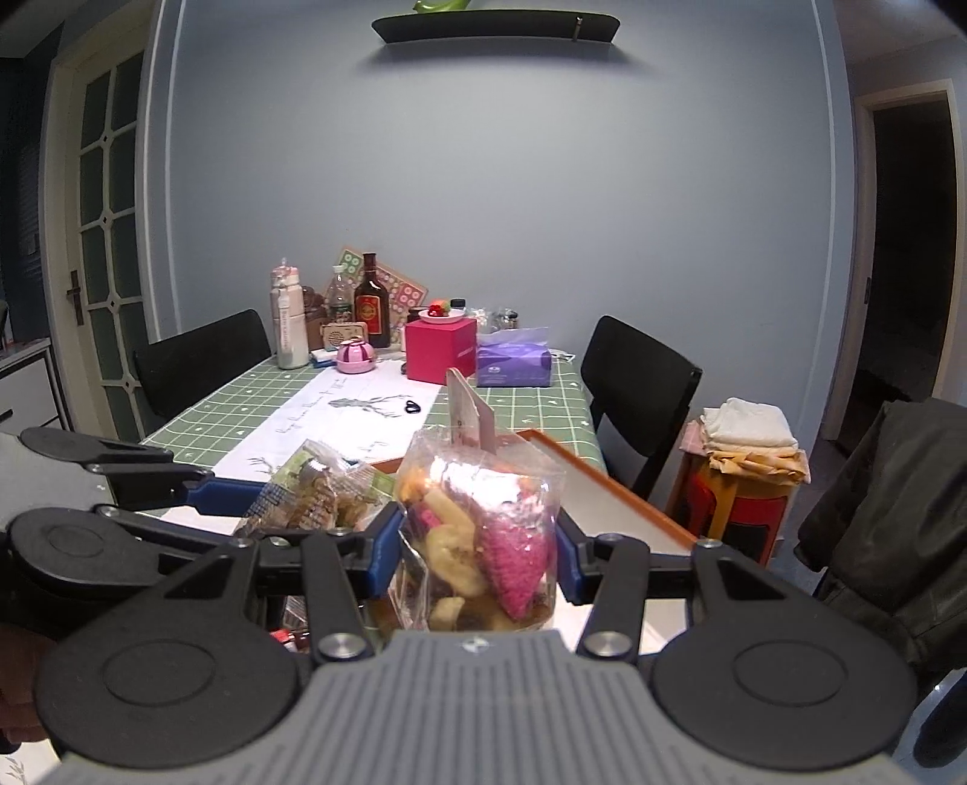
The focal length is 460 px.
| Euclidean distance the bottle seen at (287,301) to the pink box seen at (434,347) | 38 centimeters |
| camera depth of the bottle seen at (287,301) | 95 centimeters |
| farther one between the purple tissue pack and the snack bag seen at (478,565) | the purple tissue pack |
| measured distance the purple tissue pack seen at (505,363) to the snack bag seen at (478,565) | 78 centimeters |
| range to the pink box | 90 centimeters |
